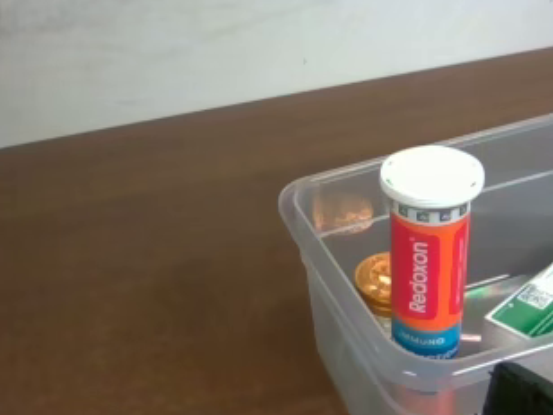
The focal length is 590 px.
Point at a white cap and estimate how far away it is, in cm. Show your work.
Location: (430, 175)
Endpoints: (381, 176), (483, 176)
Size in the image = 483 - 381 = 102 px
Real size ≈ 3.4 cm
Depth = focal length * real size / size in the image = 590 * 3.4 / 102 = 19.7 cm
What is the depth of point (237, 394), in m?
0.309
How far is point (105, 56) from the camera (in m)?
0.602
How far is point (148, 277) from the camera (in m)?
0.406
